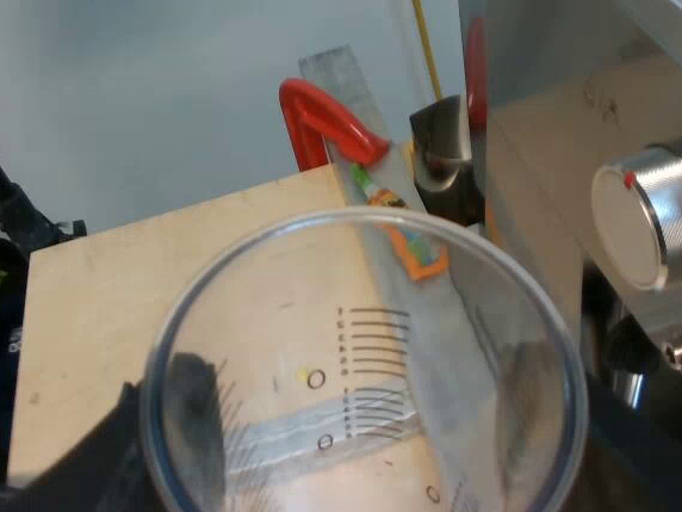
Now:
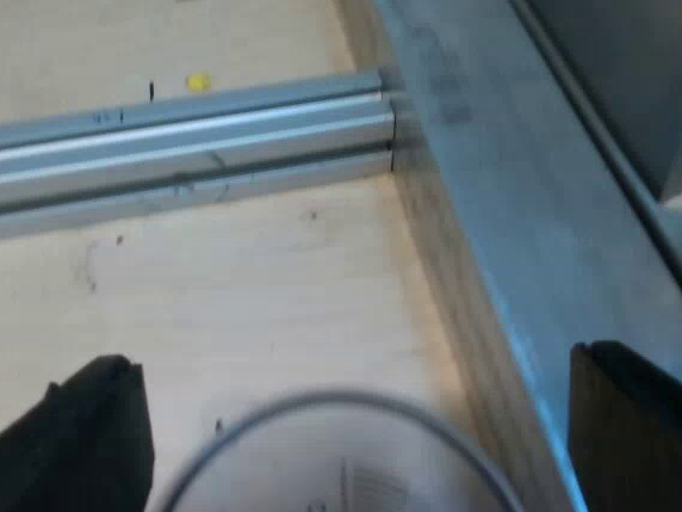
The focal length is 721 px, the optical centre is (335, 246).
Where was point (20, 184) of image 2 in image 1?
hidden
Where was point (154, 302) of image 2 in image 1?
out of view
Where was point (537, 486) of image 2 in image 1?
out of view
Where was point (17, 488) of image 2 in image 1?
on the gripper
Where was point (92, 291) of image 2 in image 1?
out of view
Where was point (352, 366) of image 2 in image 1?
out of view
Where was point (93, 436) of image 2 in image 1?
on the gripper
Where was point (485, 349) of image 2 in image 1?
out of view
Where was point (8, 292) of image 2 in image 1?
out of view
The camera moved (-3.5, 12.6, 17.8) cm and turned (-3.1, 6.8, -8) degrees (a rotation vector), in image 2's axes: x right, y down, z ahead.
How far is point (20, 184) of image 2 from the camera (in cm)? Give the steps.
In image 1: hidden, so can't triangulate
Depth ~ 25.2 cm
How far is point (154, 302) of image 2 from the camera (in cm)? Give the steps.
In image 1: out of view, so can't triangulate
Depth ~ 25.2 cm
